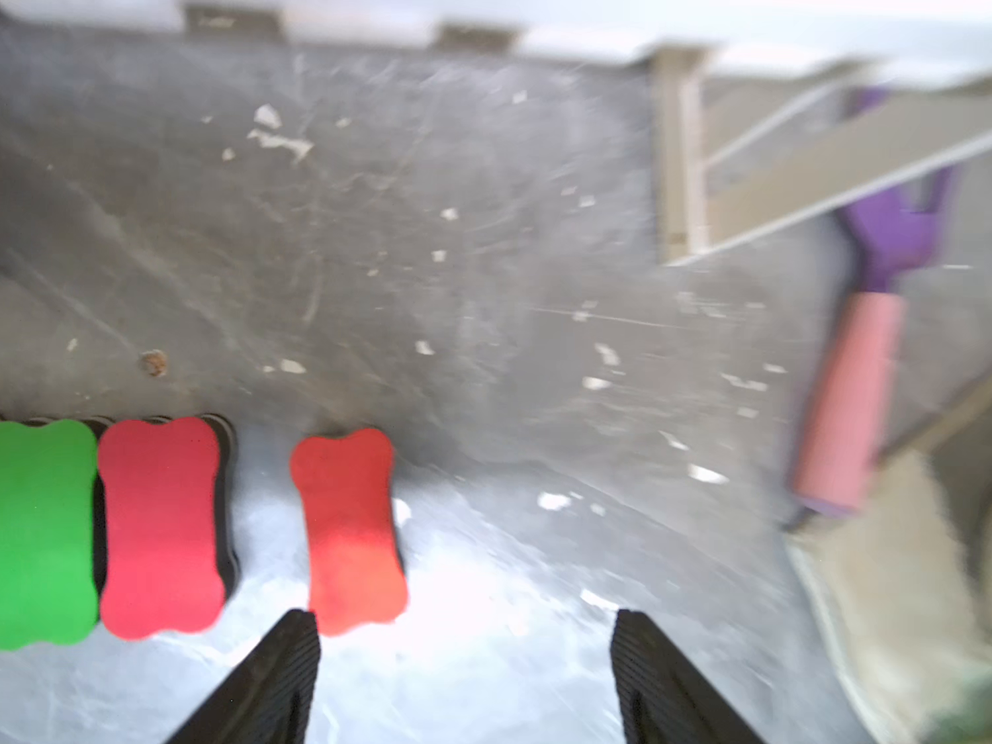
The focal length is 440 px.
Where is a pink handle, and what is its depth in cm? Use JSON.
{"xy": [849, 412], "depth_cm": 21.1}
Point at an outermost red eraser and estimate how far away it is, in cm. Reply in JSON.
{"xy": [342, 470], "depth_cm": 16.6}
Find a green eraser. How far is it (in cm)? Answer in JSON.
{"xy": [33, 467], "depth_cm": 15.2}
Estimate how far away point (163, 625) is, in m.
0.156
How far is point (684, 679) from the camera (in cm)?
7.2
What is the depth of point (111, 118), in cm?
17.1
